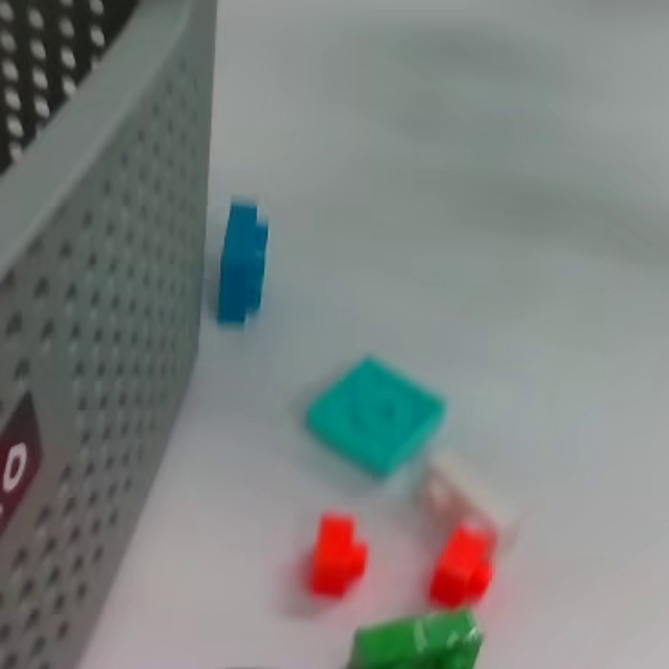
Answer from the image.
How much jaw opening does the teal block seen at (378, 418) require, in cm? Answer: 3.3 centimetres
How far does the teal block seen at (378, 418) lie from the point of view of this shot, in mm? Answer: 339 millimetres
